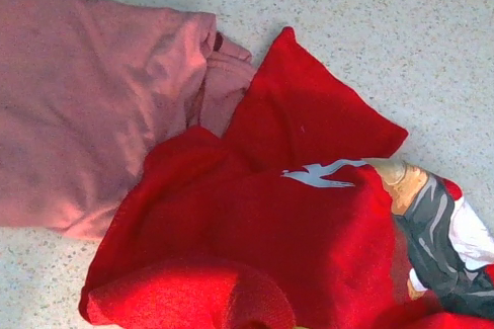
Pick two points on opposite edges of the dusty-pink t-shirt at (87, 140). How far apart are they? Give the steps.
Actual span ≈ 20.7 cm
Endpoints: (75, 237), (106, 0)
Span in the image = √((106 − 75)² + (237 − 0)²) = 239 px
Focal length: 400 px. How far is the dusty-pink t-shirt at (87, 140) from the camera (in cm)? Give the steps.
Distance from the camera = focal length × actual span / span in the image = 400 × 20.7 / 239 = 34.6 cm
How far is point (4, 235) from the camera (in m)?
0.321
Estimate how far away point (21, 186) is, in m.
0.295
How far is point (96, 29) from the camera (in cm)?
33.3
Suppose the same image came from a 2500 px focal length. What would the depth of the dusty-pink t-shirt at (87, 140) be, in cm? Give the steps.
Distance from the camera = focal length × actual span / span in the image = 2500 × 20.7 / 239 = 216.5 cm
